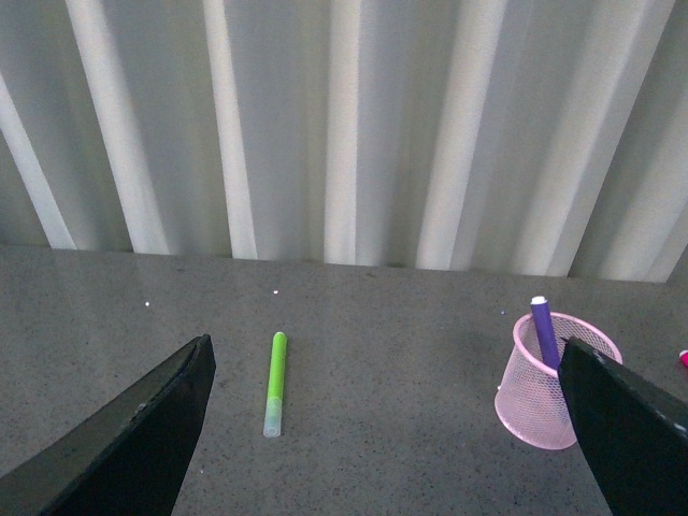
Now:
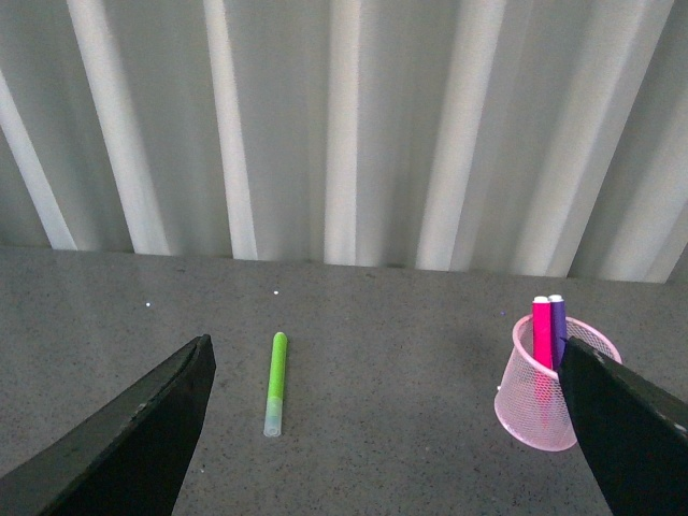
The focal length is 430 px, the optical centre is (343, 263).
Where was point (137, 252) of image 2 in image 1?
[136, 251]
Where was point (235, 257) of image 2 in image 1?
[235, 256]
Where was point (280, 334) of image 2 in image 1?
[279, 334]
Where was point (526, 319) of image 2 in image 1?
[526, 318]
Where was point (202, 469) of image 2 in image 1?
[202, 469]
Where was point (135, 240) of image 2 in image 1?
[135, 239]
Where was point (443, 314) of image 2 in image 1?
[443, 314]
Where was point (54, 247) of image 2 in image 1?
[53, 247]
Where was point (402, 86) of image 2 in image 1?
[402, 85]
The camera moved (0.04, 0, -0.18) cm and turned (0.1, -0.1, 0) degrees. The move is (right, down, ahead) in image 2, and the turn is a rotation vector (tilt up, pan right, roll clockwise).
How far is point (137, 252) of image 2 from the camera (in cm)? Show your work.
Match in image 1: (136, 251)
Lens distortion: small
Corrected for the turn = (136, 251) rotated by (-0.1, 0.1, 0) degrees = (137, 252)
Disparity in x = 137 − 137 = 0 px, too small to triangulate
Depth ≈ 68.6 cm
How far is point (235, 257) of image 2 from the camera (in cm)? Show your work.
Match in image 1: (235, 256)
Lens distortion: small
Corrected for the turn = (235, 256) rotated by (-0.1, 0.1, 0) degrees = (236, 257)
Disparity in x = 236 − 235 = 1 px, too small to triangulate
Depth ≈ 68.1 cm
